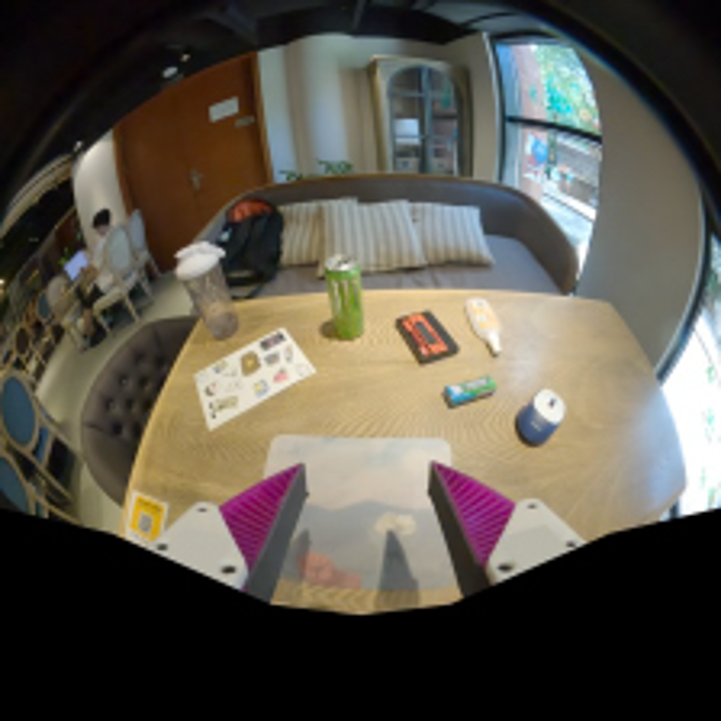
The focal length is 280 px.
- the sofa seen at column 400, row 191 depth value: 50.1 in
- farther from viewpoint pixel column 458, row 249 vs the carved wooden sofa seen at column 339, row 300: not in this picture
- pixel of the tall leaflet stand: no tall leaflet stand in this image
